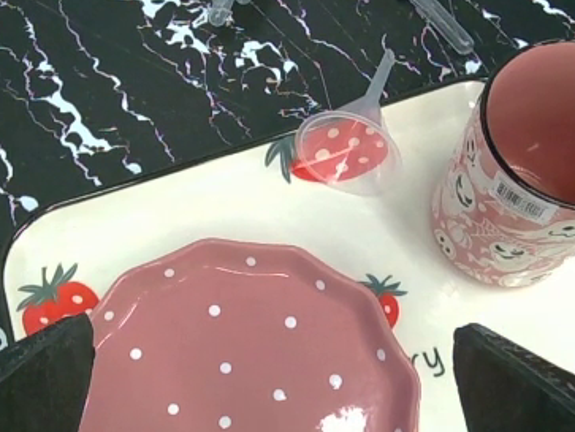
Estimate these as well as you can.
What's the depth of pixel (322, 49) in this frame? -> 43.7 cm.
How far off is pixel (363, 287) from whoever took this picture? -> 34.1 cm.
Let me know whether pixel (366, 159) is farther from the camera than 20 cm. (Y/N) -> Y.
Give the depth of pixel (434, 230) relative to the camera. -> 36.5 cm.
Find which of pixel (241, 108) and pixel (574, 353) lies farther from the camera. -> Pixel (241, 108).
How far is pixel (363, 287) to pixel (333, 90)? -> 14.9 cm.
